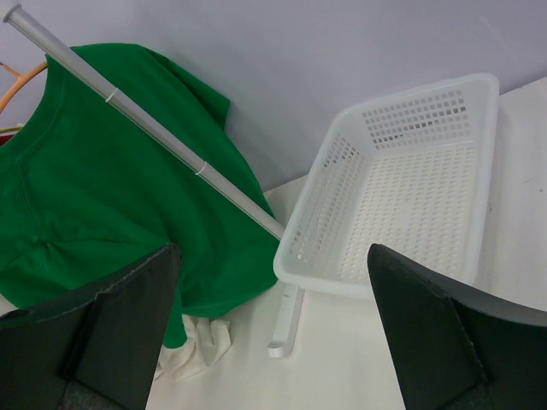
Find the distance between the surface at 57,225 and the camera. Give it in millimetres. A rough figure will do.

361 mm

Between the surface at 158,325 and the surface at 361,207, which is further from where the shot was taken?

The surface at 361,207

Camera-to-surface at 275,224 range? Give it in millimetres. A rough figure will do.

549 mm

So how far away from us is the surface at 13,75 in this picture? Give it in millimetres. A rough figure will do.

641 mm

